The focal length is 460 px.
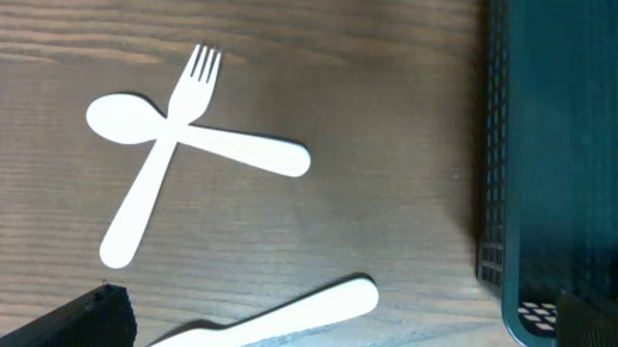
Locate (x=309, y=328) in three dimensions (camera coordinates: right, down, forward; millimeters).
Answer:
(0, 101, 304)

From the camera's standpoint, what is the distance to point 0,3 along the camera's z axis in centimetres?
34.2

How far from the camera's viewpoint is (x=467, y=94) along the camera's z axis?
0.321 meters

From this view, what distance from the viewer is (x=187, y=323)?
308mm

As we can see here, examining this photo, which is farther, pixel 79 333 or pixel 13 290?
pixel 13 290

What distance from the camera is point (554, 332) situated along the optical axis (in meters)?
0.225

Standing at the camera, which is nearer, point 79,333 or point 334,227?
point 79,333

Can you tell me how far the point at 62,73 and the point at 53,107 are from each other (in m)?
0.025

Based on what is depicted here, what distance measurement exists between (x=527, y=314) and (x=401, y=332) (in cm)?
8.2

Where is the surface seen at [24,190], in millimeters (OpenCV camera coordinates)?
(-194, 12, 323)

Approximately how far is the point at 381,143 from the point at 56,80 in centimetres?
23.6

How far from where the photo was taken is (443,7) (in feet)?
1.081

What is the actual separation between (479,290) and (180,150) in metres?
0.227

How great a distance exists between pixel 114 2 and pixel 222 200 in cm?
17.0

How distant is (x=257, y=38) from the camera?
1.087 feet

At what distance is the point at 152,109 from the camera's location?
1.070 ft

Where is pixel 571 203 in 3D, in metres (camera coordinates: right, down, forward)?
(0.183, 0.021, 0.307)

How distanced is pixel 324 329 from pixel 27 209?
0.217 meters

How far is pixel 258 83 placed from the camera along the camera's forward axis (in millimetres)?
327

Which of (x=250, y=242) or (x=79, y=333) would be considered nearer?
(x=79, y=333)

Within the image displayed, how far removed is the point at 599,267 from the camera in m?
0.301
